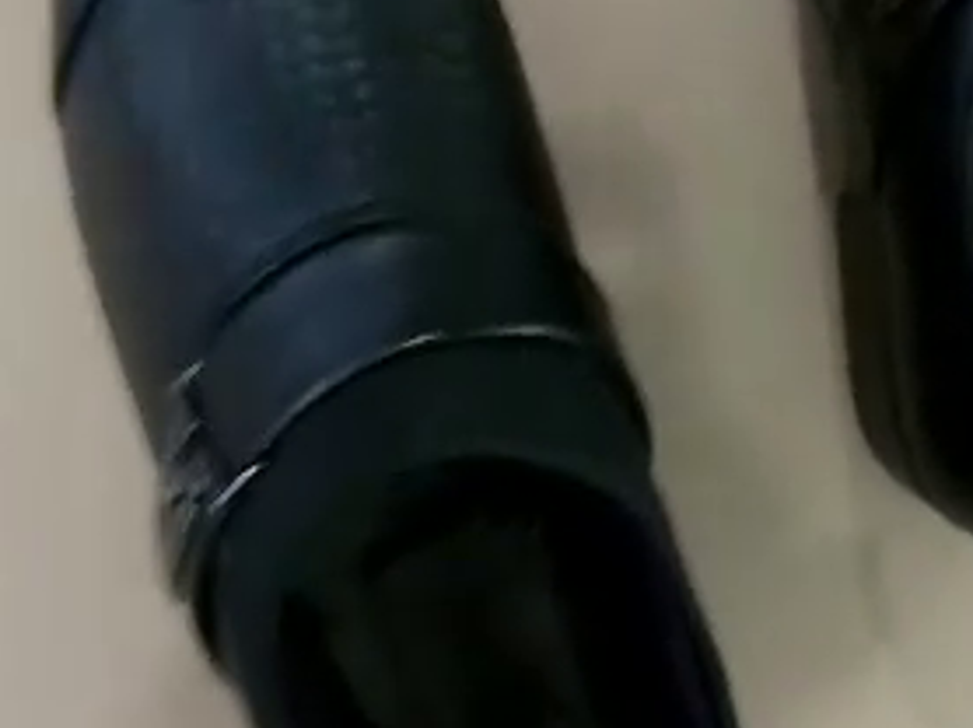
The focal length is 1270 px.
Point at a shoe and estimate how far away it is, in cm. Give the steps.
Location: (425, 565)
Endpoints: (156, 452), (604, 315)
Apparent size = sqrt((604 - 156)^2 + (452 - 315)^2) = 468 px
True size ≈ 7.2 cm
Distance from the camera = focal length * true size / apparent size = 1270 * 7.2 / 468 = 19.5 cm
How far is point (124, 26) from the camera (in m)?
0.19
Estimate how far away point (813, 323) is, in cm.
27.0
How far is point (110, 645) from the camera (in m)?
0.25
